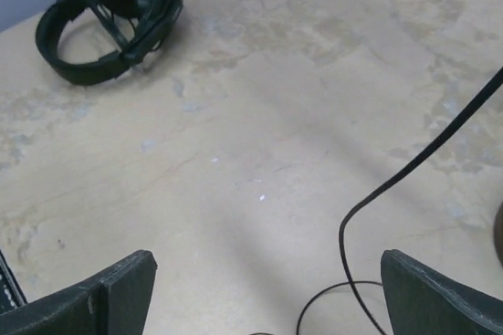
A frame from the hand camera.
**Question:** How distant is the black headphones at (98, 69) from the gripper fingertips?
**Answer:** 43 cm

